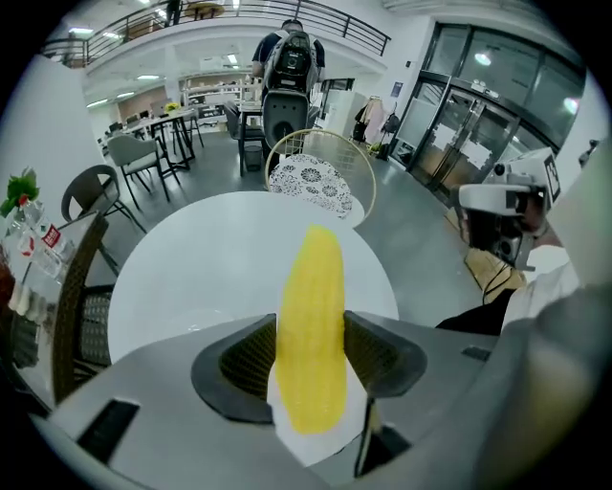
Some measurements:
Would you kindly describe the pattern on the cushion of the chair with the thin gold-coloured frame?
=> It has a dark, flower-like pattern on a white background.
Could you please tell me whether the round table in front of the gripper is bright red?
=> No, the round table is white.
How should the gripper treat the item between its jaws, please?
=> Please hold it with a gentle, steady grip so that it isn't crushed or dropped.
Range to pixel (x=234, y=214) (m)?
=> 0.288 metres
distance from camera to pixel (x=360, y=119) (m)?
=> 3.308 metres
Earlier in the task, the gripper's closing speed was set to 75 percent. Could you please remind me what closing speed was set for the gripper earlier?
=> 75 percent.
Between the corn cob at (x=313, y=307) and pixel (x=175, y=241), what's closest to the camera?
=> the corn cob at (x=313, y=307)
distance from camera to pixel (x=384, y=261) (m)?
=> 1.265 metres
